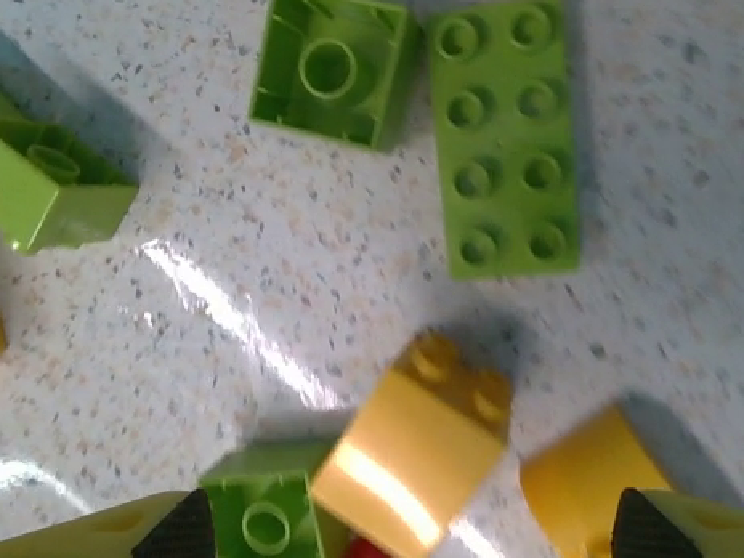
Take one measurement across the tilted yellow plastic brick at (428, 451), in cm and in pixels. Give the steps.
Real size ≈ 3.1 cm
Opposite edges: (363, 405), (479, 488)
Size in the image = √((479 - 363)² + (488 - 405)²) = 143 px
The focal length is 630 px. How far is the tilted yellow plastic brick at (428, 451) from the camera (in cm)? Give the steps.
Distance = focal length × real size / size in the image = 630 × 3.1 / 143 = 13.7 cm
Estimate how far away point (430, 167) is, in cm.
16.0
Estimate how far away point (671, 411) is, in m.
0.158
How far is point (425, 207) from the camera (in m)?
0.162
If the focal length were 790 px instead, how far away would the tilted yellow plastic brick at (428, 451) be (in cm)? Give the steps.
Distance = focal length × real size / size in the image = 790 × 3.1 / 143 = 17.1 cm
